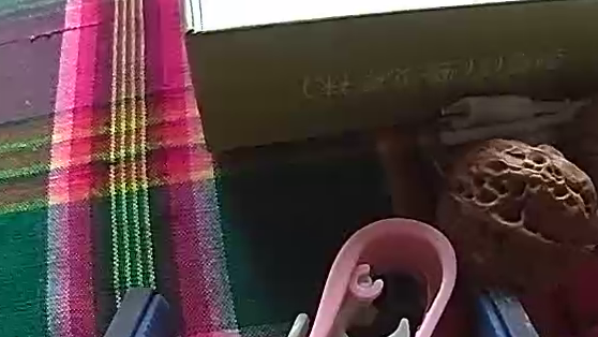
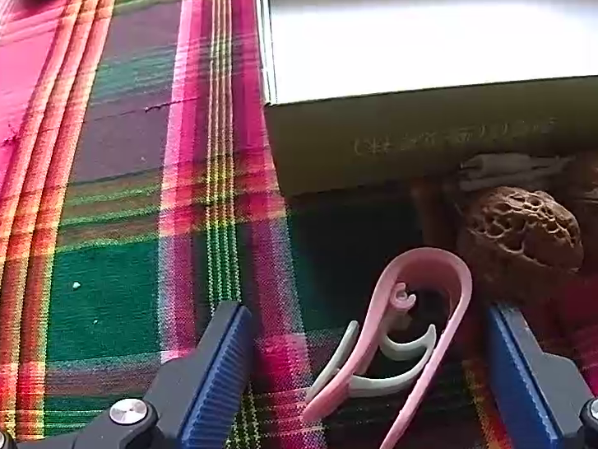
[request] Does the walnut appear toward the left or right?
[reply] right
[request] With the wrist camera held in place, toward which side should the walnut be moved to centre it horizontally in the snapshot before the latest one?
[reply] left
